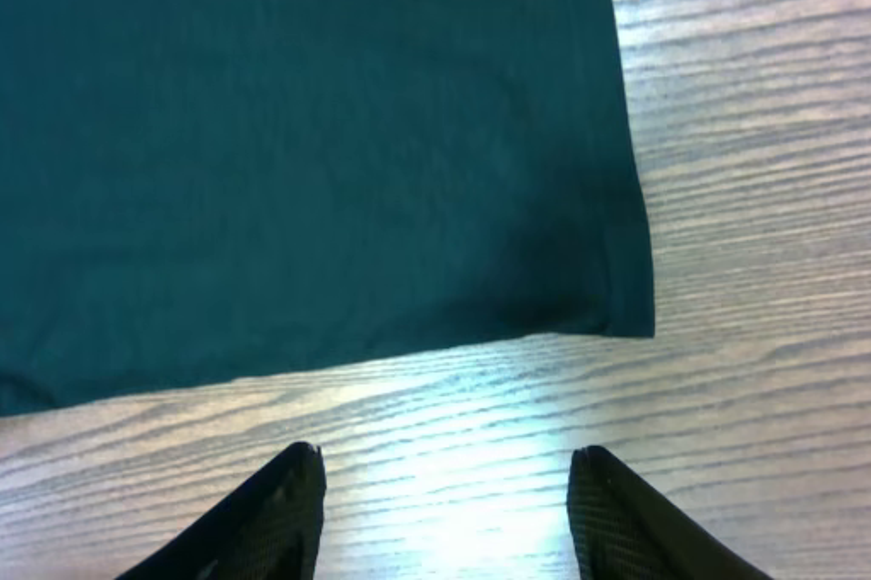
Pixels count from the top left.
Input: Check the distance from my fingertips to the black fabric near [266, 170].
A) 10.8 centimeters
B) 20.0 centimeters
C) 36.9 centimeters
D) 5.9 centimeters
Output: B)
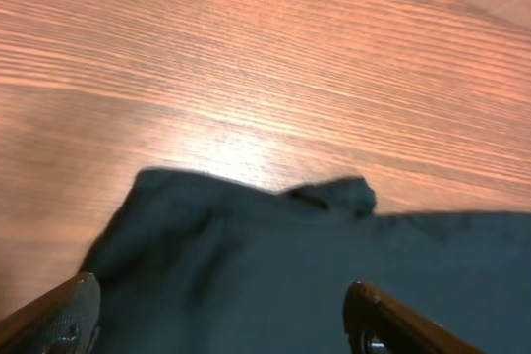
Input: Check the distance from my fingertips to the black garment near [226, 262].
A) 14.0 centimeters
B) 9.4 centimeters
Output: A)
